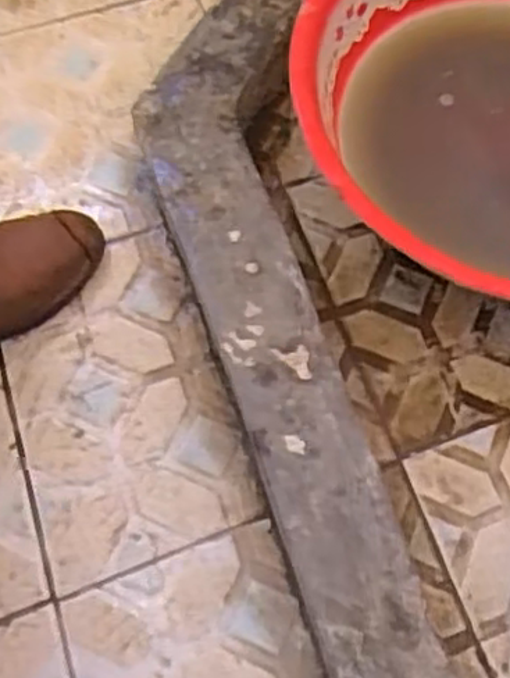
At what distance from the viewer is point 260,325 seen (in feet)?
1.960

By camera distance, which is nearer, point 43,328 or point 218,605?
point 218,605

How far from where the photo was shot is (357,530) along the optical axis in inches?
21.62

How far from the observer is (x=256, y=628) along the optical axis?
610 millimetres

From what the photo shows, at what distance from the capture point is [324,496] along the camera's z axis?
55.7cm

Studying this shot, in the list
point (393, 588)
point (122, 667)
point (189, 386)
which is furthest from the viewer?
point (189, 386)

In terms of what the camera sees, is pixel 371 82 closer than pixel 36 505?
No

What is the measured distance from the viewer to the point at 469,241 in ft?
2.139

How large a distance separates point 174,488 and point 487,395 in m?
0.243

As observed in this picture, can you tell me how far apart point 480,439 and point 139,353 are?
10.53 inches

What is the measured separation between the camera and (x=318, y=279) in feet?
2.276

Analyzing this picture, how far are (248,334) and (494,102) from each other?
31.6 centimetres

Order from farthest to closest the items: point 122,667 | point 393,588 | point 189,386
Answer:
point 189,386
point 122,667
point 393,588

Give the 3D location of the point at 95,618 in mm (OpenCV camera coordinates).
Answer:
(-102, 180, 617)

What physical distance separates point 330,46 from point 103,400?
1.078 feet

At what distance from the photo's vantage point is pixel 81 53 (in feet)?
2.591

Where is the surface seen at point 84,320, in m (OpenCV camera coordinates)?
(-0.132, -0.017, 0.699)

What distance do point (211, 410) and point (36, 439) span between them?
4.97 inches

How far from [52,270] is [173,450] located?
0.526 feet

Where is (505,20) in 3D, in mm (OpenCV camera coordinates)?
(229, -293, 738)

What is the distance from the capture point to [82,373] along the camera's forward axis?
681 millimetres

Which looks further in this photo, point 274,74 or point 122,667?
point 274,74

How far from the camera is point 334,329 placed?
0.680m
